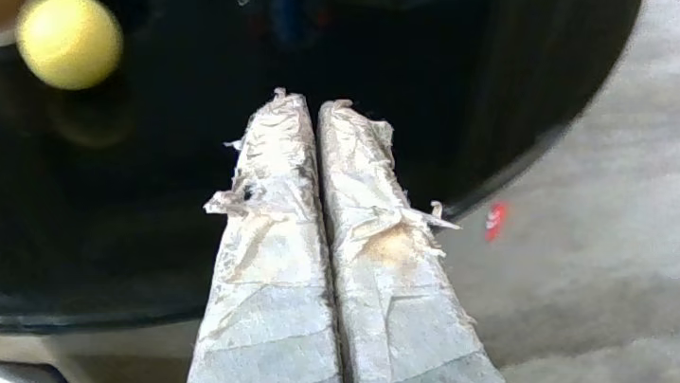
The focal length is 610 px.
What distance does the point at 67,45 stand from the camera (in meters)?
0.379

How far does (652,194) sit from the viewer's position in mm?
932

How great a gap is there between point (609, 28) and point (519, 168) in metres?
0.160

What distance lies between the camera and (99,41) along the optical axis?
1.283 feet

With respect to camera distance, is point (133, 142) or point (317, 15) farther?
point (317, 15)

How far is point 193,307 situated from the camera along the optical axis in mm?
329

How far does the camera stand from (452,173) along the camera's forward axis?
1.302 ft

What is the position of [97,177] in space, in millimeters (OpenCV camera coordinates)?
(-159, -8, 379)

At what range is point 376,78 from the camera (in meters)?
0.444

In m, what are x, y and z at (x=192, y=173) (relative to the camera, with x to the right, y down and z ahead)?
(-0.096, -0.011, 0.384)

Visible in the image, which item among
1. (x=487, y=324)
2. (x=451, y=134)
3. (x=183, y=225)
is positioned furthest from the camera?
(x=487, y=324)

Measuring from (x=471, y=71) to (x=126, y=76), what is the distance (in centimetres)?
25.3

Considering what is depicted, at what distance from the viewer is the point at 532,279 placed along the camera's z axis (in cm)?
84.0

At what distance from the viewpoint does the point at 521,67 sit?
45.7cm

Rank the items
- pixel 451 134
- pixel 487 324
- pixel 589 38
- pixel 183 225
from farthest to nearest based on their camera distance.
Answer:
pixel 487 324 → pixel 589 38 → pixel 451 134 → pixel 183 225

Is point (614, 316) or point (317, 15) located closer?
point (317, 15)

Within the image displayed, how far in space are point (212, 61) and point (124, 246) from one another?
167 millimetres

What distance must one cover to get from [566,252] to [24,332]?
72.3cm

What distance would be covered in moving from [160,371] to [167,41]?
17.60 inches

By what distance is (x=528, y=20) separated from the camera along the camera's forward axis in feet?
1.604

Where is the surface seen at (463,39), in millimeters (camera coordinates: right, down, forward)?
(92, -116, 473)

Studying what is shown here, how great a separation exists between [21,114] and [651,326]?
0.761 m

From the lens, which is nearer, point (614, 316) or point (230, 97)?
point (230, 97)
